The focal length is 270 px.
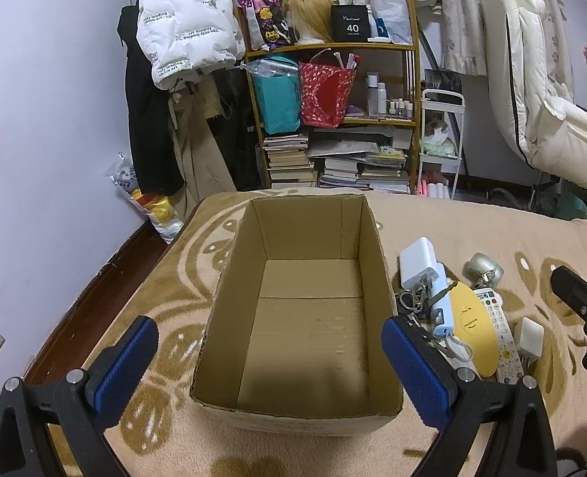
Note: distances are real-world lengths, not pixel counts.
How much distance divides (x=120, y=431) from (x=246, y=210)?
32.0 centimetres

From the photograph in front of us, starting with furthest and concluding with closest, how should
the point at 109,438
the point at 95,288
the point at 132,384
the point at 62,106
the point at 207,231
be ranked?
the point at 95,288
the point at 62,106
the point at 207,231
the point at 109,438
the point at 132,384

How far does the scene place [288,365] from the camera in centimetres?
26.5

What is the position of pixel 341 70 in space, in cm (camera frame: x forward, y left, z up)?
(79.9, -18.4, 59.7)

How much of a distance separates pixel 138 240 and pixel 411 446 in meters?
1.309

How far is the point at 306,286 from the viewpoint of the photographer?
34.5cm

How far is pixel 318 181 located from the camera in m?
1.183

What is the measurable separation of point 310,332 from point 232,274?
0.382 feet

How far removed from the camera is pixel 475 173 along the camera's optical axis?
121.8 cm

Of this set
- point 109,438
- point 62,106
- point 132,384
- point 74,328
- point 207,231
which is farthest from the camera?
point 74,328

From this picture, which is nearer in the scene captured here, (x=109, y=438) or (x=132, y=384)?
(x=132, y=384)

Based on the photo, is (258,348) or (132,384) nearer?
(132,384)

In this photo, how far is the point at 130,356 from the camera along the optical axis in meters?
0.074

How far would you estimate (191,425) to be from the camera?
21.7cm

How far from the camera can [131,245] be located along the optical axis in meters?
1.097

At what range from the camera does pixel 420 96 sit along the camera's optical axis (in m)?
0.845

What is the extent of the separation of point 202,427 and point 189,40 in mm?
896

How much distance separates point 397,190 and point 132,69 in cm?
121.4

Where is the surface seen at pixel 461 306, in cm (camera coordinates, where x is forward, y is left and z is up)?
(28.6, -21.9, -8.5)

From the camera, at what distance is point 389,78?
101.4cm

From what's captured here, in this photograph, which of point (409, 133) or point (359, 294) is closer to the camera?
point (359, 294)

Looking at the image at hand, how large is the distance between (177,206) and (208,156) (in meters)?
0.261

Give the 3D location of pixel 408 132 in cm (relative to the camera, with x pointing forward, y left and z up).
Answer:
(101.2, -50.7, 45.8)
